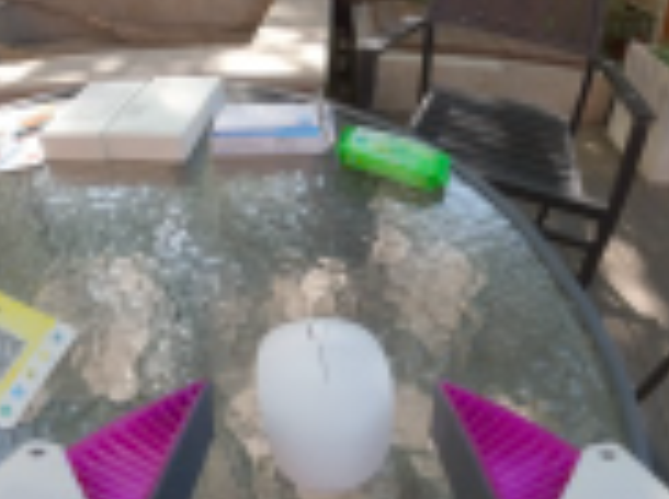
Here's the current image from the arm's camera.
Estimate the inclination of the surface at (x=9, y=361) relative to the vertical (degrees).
89

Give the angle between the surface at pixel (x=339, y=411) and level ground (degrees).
12

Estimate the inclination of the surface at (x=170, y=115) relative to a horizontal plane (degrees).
3

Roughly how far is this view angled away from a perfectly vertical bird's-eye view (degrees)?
46

